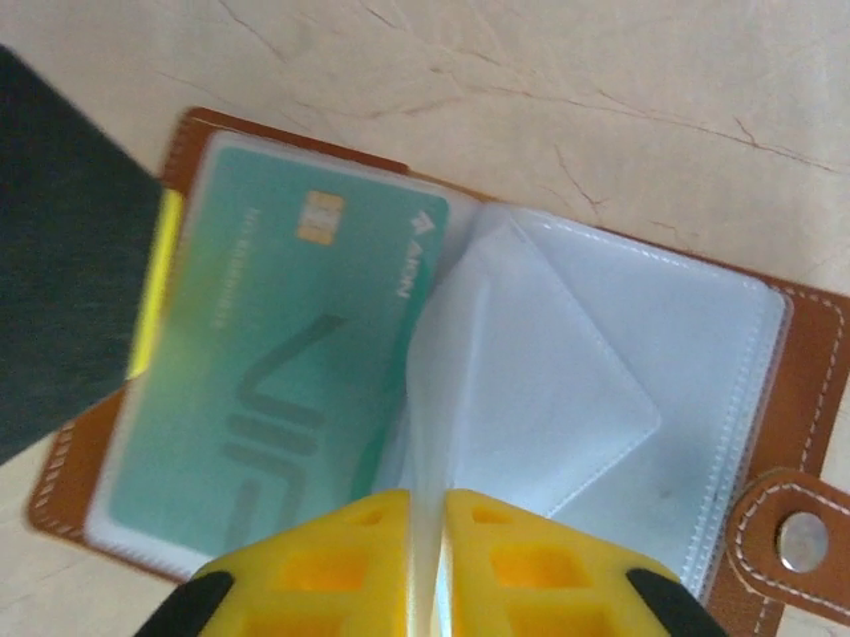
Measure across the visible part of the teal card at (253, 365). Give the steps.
Physical size ≈ 5.5 cm
Opposite edges: (161, 335), (395, 412)
Size in the image = √((395 − 161)² + (412 − 335)²) = 246 px
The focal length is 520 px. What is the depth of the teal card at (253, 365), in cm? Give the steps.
Depth = focal length × physical size / size in the image = 520 × 5.5 / 246 = 11.6 cm
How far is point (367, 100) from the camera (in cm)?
12.6
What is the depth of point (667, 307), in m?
0.117
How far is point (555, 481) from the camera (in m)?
0.113
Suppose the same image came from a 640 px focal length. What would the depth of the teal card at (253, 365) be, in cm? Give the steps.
Depth = focal length × physical size / size in the image = 640 × 5.5 / 246 = 14.3 cm
